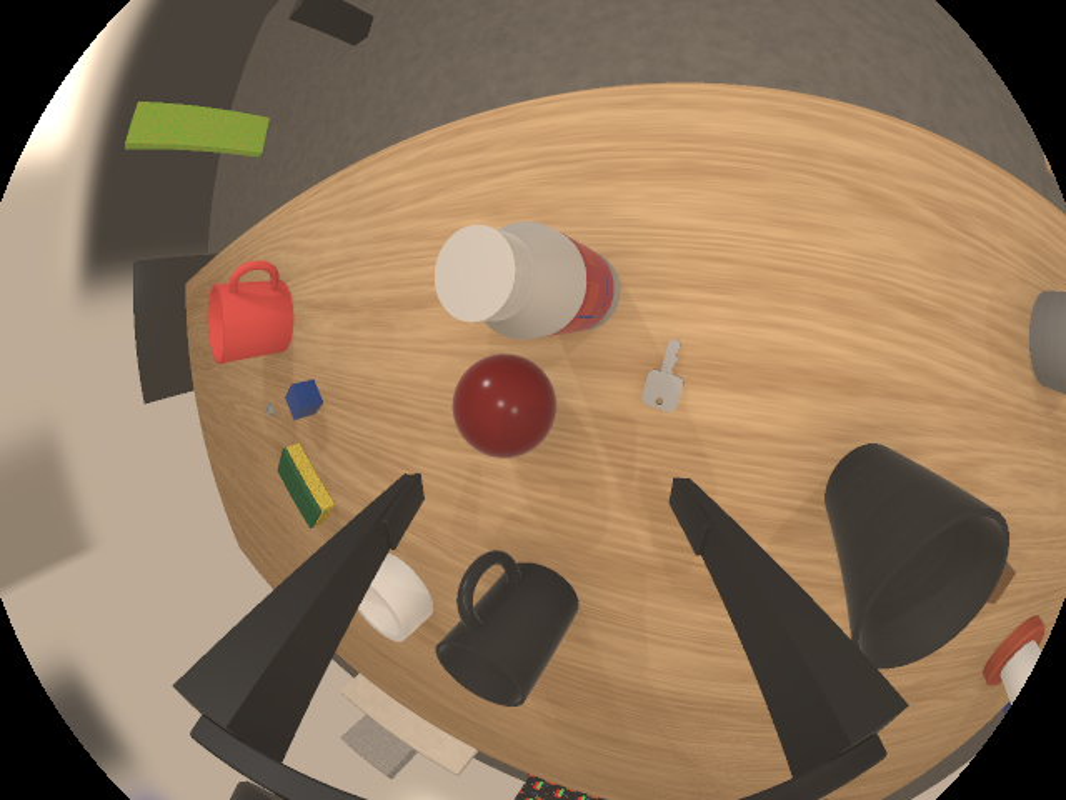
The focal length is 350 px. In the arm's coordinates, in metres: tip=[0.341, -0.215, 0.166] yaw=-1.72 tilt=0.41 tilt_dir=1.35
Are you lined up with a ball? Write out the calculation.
Ball: at (503, 405)
Spot straight below the gripper: (611, 419)
Gap right in the image ~ -0.039 m
Gap up in the image ~ 0.016 m
Image right, in the arm's axes = (cos(yaw), sin(yaw)) = (cos(-1.72), sin(-1.72)) = (-0.149, -0.989)
Image up, in the arm's axes = (-sin(yaw), cos(yaw)) = (0.989, -0.149)
Move = gap right * image right + gap up * image up = -0.039 * (-0.149, -0.989) + 0.016 * (0.989, -0.149) = (0.022, 0.036) m
Target = tip + move = (0.341, -0.215) + (0.022, 0.036) = (0.363, -0.179) m
Distance to move = sqrt(0.022**2 + 0.036**2) = 0.042 m
Lined up (within 0.02 m)? 0.042 >= 0.02, so no
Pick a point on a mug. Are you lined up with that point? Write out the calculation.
Mug: at (507, 629)
Spot straight below the gripper: (611, 419)
Gap right in the image ~ -0.035 m
Gap up in the image ~ -0.122 m
Image right, in the arm's axes = (cos(yaw), sin(yaw)) = (cos(-1.72), sin(-1.72)) = (-0.149, -0.989)
Image up, in the arm's axes = (-sin(yaw), cos(yaw)) = (0.989, -0.149)
Move = gap right * image right + gap up * image up = -0.035 * (-0.149, -0.989) + (-0.122) * (0.989, -0.149) = (-0.115, 0.053) m
Target = tip + move = (0.341, -0.215) + (-0.115, 0.053) = (0.226, -0.162) m
Distance to move = sqrt((-0.115)**2 + 0.053**2) = 0.127 m
Lined up (within 0.02 m)? 0.127 >= 0.02, so no
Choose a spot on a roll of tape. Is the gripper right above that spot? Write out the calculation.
Roll of tape: at (398, 599)
Spot straight below the gripper: (611, 419)
Gap right in the image ~ -0.180 m
Gap up in the image ~ -0.203 m
Image right, in the arm's axes = (cos(yaw), sin(yaw)) = (cos(-1.72), sin(-1.72)) = (-0.149, -0.989)
Image up, in the arm's axes = (-sin(yaw), cos(yaw)) = (0.989, -0.149)
Move = gap right * image right + gap up * image up = -0.180 * (-0.149, -0.989) + (-0.203) * (0.989, -0.149) = (-0.174, 0.208) m
Target = tip + move = (0.341, -0.215) + (-0.174, 0.208) = (0.167, -0.007) m
Distance to move = sqrt((-0.174)**2 + 0.208**2) = 0.271 m
Lined up (within 0.02 m)? 0.271 >= 0.02, so no
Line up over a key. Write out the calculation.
Key: at (665, 382)
Spot straight below the gripper: (611, 419)
Gap right in the image ~ 0.029 m
Gap up in the image ~ 0.025 m
Image right, in the arm's axes = (cos(yaw), sin(yaw)) = (cos(-1.72), sin(-1.72)) = (-0.149, -0.989)
Image up, in the arm's axes = (-sin(yaw), cos(yaw)) = (0.989, -0.149)
Move = gap right * image right + gap up * image up = 0.029 * (-0.149, -0.989) + 0.025 * (0.989, -0.149) = (0.020, -0.032) m
Target = tip + move = (0.341, -0.215) + (0.020, -0.032) = (0.361, -0.247) m
Distance to move = sqrt(0.020**2 + (-0.032)**2) = 0.038 m
Lined up before the move (within 0.02 m)? 0.038 >= 0.02, so no
